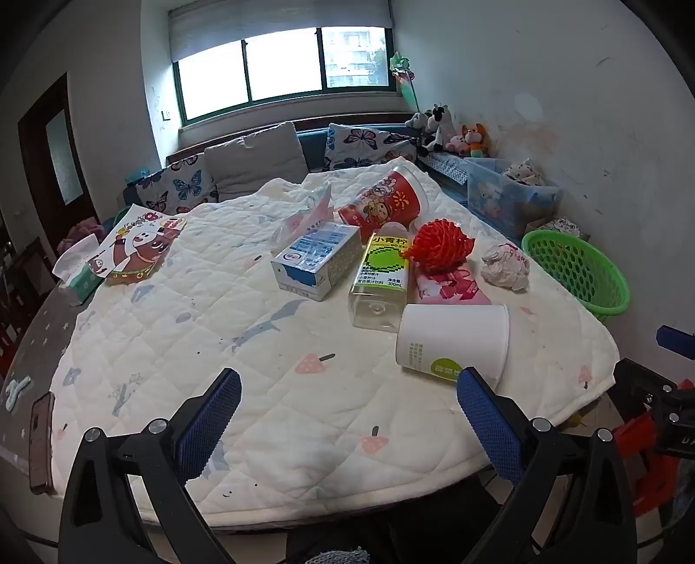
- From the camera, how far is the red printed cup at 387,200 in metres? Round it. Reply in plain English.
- Maybe 0.35 metres.
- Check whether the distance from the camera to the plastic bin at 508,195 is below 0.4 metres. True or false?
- False.
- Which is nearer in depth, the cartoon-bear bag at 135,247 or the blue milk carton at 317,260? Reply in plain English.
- The blue milk carton, I think.
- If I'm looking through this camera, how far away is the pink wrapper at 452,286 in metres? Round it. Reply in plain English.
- Roughly 0.25 metres.
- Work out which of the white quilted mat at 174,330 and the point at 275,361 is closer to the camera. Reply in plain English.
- The point at 275,361 sits closer.
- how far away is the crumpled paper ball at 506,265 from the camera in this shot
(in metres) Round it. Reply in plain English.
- Depth: 0.27 metres.
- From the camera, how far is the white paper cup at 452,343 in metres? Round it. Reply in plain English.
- Looks like 0.18 metres.
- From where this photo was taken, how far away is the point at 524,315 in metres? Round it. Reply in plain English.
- I'd say 0.25 metres.
